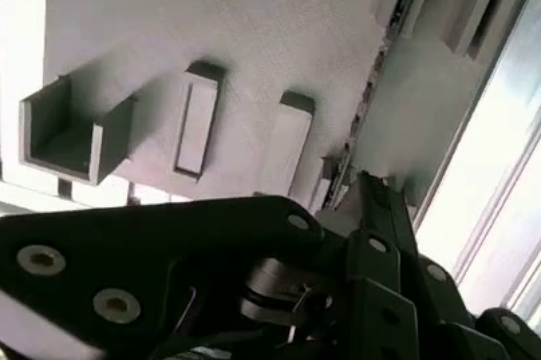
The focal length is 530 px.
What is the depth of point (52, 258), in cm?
7.8
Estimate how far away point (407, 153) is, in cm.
28.0
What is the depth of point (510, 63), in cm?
25.8
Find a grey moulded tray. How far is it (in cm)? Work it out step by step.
Pixel: (67, 143)
Edges: (21, 114), (127, 146)
Span in pixels = √((127 − 21)² + (146 − 114)²) = 111 px
True span ≈ 5.1 cm
Depth = focal length × true span ÷ span in pixels = 530 × 5.1 ÷ 111 = 24.4 cm
